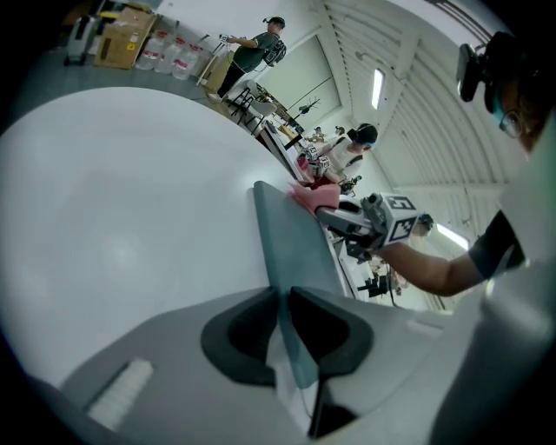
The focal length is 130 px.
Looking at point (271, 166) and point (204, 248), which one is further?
point (271, 166)

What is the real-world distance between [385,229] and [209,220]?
257mm

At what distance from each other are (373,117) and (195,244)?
523.0 cm

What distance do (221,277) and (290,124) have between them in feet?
18.328

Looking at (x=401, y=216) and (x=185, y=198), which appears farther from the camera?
(x=401, y=216)

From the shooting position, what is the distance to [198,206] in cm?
8.9

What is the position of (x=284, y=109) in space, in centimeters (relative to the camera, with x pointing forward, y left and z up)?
(349.1, -10.6, 363.7)

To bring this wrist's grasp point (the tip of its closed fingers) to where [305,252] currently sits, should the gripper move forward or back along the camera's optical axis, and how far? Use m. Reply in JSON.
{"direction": "forward", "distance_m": 0.042}

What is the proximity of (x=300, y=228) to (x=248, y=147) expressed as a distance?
0.523ft

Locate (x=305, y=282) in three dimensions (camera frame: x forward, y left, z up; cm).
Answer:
(13.4, -2.6, -6.7)

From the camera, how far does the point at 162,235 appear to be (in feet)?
0.202

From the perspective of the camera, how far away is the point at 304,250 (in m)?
0.152

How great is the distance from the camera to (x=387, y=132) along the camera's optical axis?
2.829 metres

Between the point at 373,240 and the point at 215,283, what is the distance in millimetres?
257

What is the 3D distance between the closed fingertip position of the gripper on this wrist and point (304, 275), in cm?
3.3

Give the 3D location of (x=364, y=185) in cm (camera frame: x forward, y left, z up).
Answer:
(481.2, -346.0, 150.3)

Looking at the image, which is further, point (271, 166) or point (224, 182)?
point (271, 166)

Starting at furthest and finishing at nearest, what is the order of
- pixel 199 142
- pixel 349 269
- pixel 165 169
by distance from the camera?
pixel 349 269 > pixel 199 142 > pixel 165 169

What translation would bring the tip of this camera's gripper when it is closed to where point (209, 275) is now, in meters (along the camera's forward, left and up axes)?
(-0.036, 0.053, 0.019)

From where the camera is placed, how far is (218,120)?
0.163 m

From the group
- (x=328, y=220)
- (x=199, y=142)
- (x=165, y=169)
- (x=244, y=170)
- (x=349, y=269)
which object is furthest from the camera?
(x=349, y=269)

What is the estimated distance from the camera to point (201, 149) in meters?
0.115

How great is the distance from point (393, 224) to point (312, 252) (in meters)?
0.155

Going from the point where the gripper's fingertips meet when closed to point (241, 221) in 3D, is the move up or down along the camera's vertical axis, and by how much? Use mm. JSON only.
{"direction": "up", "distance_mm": 54}

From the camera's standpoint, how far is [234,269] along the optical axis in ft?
0.294

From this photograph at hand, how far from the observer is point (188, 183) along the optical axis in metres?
0.089

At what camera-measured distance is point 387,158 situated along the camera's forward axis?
148.66 inches
